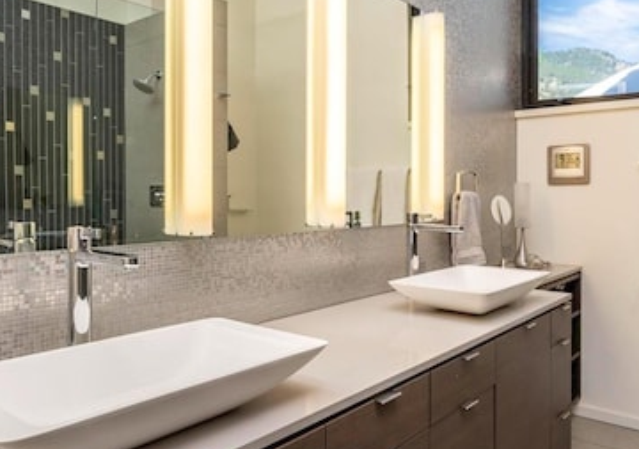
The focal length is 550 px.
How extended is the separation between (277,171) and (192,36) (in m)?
0.49

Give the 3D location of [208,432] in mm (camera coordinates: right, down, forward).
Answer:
(-179, 333, 873)

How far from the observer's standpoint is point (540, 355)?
1864 mm

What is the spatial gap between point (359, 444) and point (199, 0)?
43.0 inches

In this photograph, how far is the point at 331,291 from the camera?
6.22 ft

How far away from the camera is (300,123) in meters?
1.75

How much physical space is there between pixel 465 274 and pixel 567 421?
0.67 meters

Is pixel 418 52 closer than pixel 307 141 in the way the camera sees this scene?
No

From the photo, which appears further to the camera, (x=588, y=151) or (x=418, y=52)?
(x=588, y=151)

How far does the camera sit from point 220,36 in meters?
1.50

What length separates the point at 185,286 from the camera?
1.42 metres

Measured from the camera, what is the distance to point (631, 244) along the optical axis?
111 inches

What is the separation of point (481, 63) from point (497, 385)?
1.75m

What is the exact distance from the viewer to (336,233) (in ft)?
6.32

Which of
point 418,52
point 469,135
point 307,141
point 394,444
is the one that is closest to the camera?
point 394,444

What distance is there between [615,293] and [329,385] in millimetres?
2320

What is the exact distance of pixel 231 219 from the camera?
1541 millimetres

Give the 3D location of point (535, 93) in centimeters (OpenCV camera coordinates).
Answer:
(122, -75, 313)

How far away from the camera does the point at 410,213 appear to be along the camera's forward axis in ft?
7.32

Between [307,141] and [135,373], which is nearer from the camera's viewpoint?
[135,373]

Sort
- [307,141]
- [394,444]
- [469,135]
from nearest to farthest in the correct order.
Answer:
[394,444], [307,141], [469,135]

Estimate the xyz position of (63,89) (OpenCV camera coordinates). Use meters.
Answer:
(-0.57, -0.30, 1.18)

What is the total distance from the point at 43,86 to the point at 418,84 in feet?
4.86
